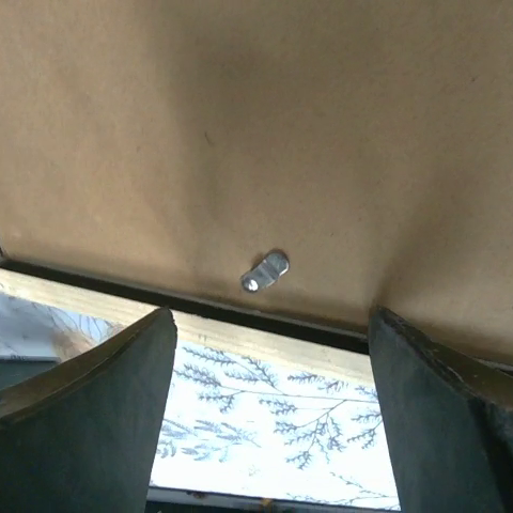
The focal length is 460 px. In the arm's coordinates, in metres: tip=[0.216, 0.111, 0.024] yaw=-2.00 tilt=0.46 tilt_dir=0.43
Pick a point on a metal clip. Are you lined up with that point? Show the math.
Metal clip: at (264, 275)
Spot straight below the gripper: (283, 297)
Error right in the image ≈ -0.007 m
Error up in the image ≈ 0.008 m
Image right, in the arm's axes = (cos(yaw), sin(yaw)) = (cos(-2.00), sin(-2.00)) = (-0.416, -0.909)
Image up, in the arm's axes = (-sin(yaw), cos(yaw)) = (0.909, -0.416)
Move = error right · image right + error up · image up = -0.007 · (-0.416, -0.909) + 0.008 · (0.909, -0.416) = (0.010, 0.003) m
New position = tip + move = (0.216, 0.111) + (0.010, 0.003) = (0.226, 0.114) m
Distance to move = √(0.010² + 0.003²) = 0.010 m
Lined up (within 0.02 m)? 0.010 < 0.02, so yes
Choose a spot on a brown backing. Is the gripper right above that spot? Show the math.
Brown backing: at (460, 146)
Spot straight below the gripper: (283, 297)
Error right in the image ≈ 0.045 m
Error up in the image ≈ 0.058 m
Image right, in the arm's axes = (cos(yaw), sin(yaw)) = (cos(-2.00), sin(-2.00)) = (-0.416, -0.909)
Image up, in the arm's axes = (-sin(yaw), cos(yaw)) = (0.909, -0.416)
Move = error right · image right + error up · image up = 0.045 · (-0.416, -0.909) + 0.058 · (0.909, -0.416) = (0.034, -0.065) m
New position = tip + move = (0.216, 0.111) + (0.034, -0.065) = (0.250, 0.046) m
Distance to move = √(0.034² + (-0.065)²) = 0.073 m
Lined up (within 0.02 m)? 0.073 ≥ 0.02, so no
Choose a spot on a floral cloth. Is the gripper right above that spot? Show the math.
Floral cloth: at (274, 435)
Spot straight below the gripper: (283, 297)
Error right in the image ≈ -0.010 m
Error up in the image ≈ -0.095 m
Image right, in the arm's axes = (cos(yaw), sin(yaw)) = (cos(-2.00), sin(-2.00)) = (-0.416, -0.909)
Image up, in the arm's axes = (-sin(yaw), cos(yaw)) = (0.909, -0.416)
Move = error right · image right + error up · image up = -0.010 · (-0.416, -0.909) + (-0.095) · (0.909, -0.416) = (-0.082, 0.049) m
New position = tip + move = (0.216, 0.111) + (-0.082, 0.049) = (0.134, 0.160) m
Distance to move = √((-0.082)² + 0.049²) = 0.096 m
Lined up (within 0.02 m)? 0.096 ≥ 0.02, so no
